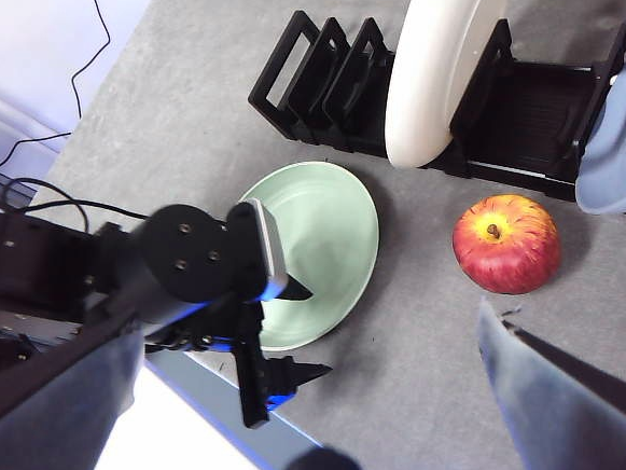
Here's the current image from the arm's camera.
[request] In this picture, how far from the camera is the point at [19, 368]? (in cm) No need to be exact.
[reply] 9
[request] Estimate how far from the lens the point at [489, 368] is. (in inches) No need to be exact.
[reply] 5
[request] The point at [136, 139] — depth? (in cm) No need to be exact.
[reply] 76
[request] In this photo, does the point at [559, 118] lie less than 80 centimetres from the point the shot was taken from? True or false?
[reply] True.
